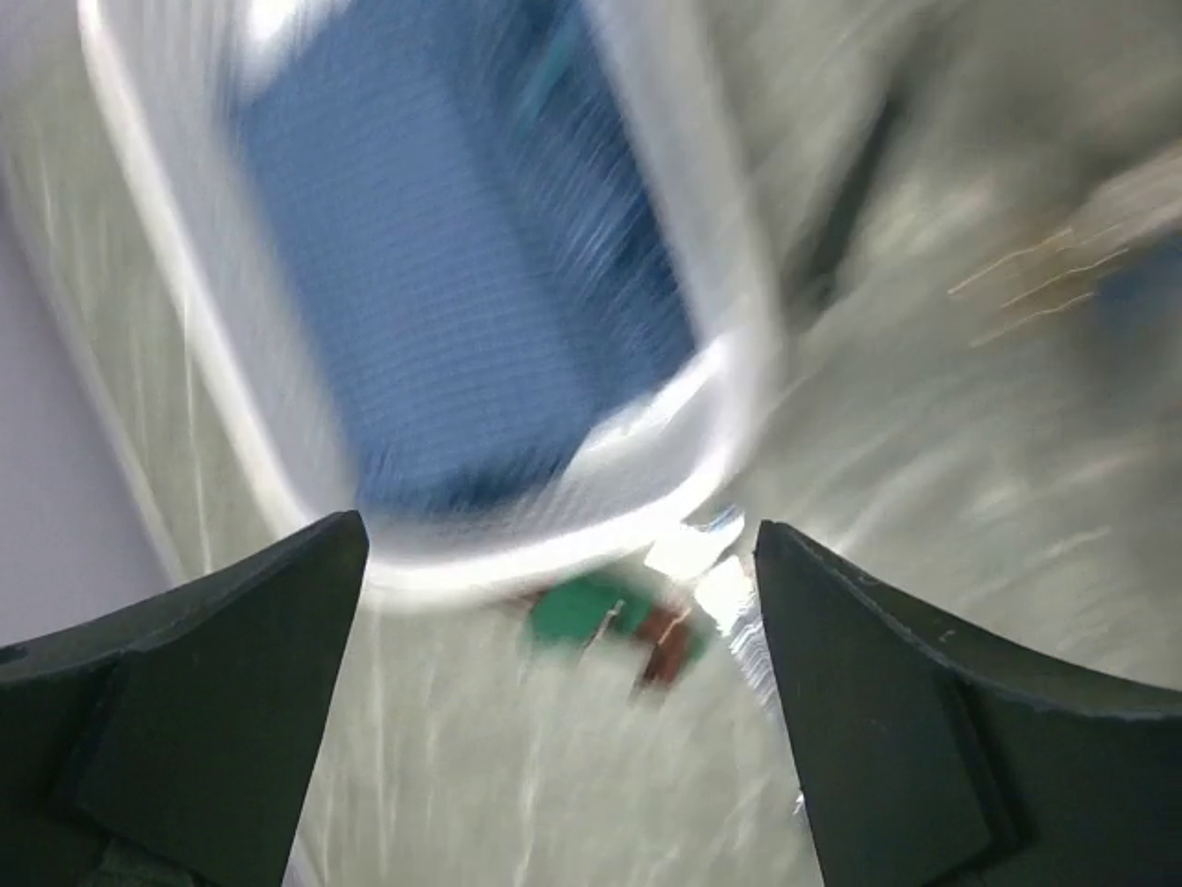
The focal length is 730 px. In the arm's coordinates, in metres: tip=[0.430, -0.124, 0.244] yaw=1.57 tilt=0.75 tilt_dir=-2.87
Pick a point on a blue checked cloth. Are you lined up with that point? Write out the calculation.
Blue checked cloth: pixel (440, 165)
Spot straight below the gripper: (676, 423)
Offset right in the picture ≈ -0.110 m
Offset up in the picture ≈ 0.113 m
Picture right, in the arm's axes = (cos(yaw), sin(yaw)) = (cos(1.57), sin(1.57)) = (0.001, 1.000)
Picture up, in the arm's axes = (-sin(yaw), cos(yaw)) = (-1.000, 0.001)
Move = offset right × picture right + offset up × picture up = -0.110 × (0.001, 1.000) + 0.113 × (-1.000, 0.001) = (-0.113, -0.110) m
Target = tip + move = (0.430, -0.124) + (-0.113, -0.110) = (0.317, -0.234) m
Distance to move = √((-0.113)² + (-0.110)²) = 0.158 m
Lined up (within 0.02 m)? 0.158 ≥ 0.02, so no
